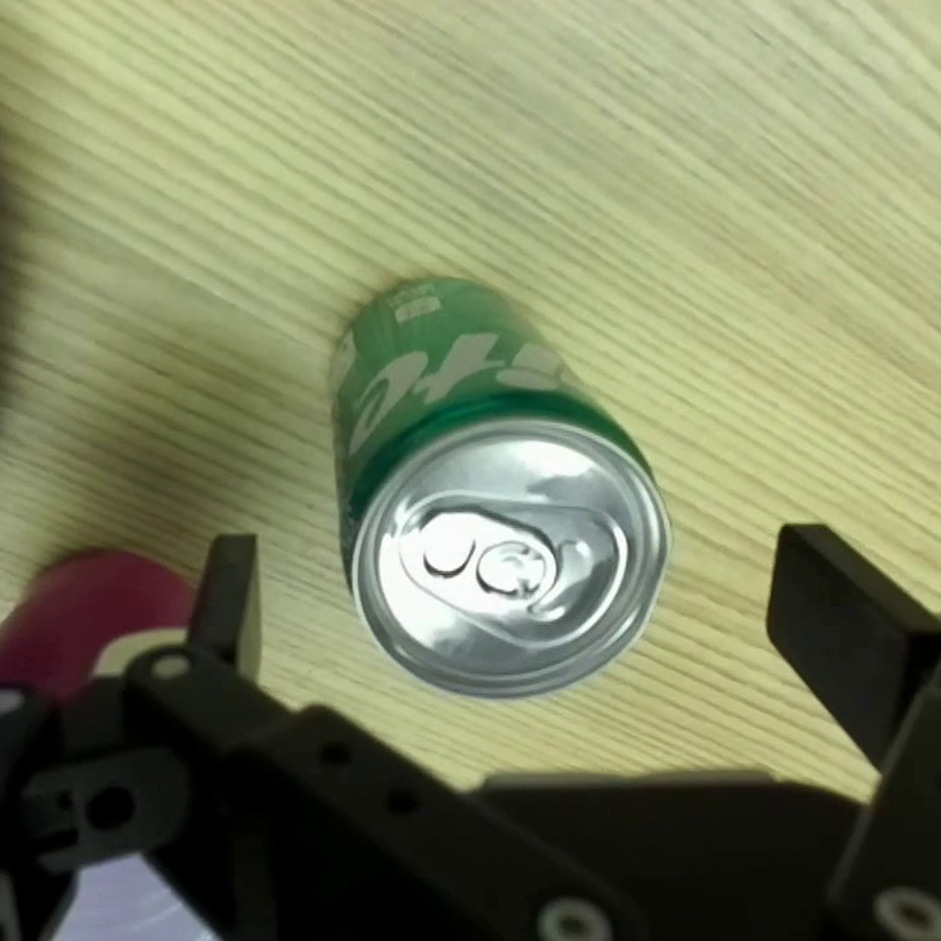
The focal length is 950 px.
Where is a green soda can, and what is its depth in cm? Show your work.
Position in the image: (505, 524)
Edges: (340, 496), (651, 475)
Size in the image = √((651 − 340)² + (496 − 475)²) = 312 px
Physical size ≈ 5.2 cm
Depth = focal length × physical size / size in the image = 950 × 5.2 / 312 = 15.8 cm
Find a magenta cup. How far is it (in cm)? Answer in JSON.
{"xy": [98, 605], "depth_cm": 23.7}
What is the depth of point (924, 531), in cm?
28.4
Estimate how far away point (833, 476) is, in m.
0.275
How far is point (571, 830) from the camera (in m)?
0.087
